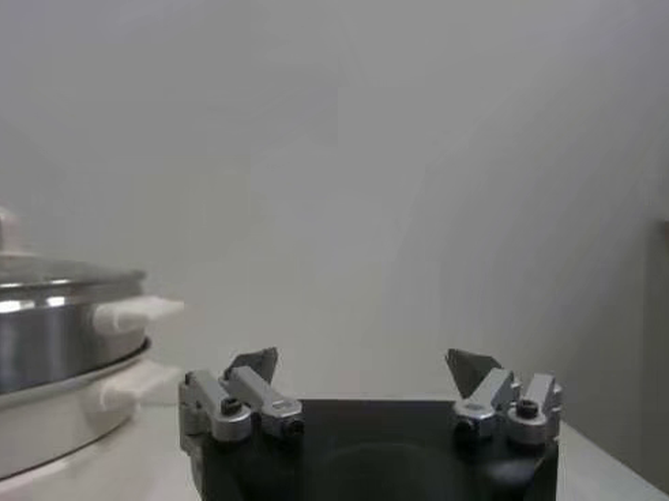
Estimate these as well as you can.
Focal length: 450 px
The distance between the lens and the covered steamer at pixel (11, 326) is 30 centimetres.
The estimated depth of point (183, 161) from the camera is 69 centimetres.
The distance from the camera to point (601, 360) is 72 centimetres.
